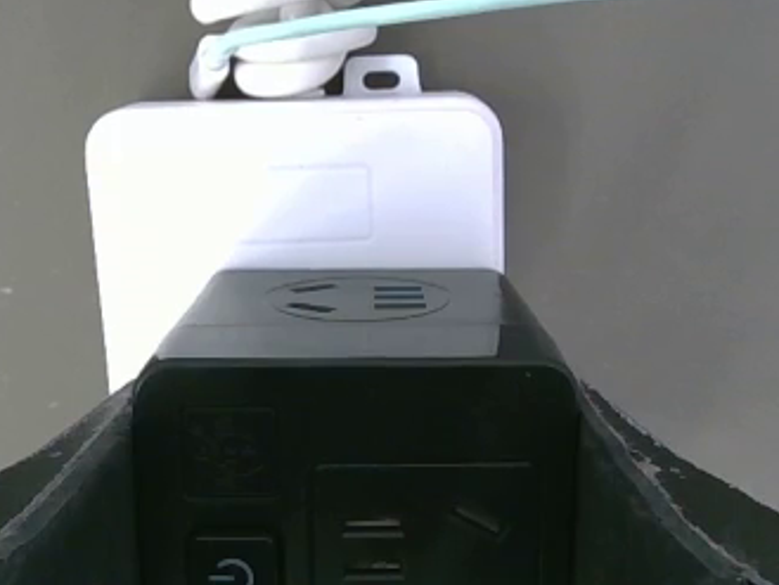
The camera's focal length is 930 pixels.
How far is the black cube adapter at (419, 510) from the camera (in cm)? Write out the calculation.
Physical size ~ 5.7 cm
Endpoints: (140, 510), (571, 510)
Apparent size = 571 - 140 = 431 px
Depth = focal length * physical size / apparent size = 930 * 5.7 / 431 = 12.3 cm
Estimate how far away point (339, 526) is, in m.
0.124
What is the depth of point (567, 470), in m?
0.123
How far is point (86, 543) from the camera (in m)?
0.101
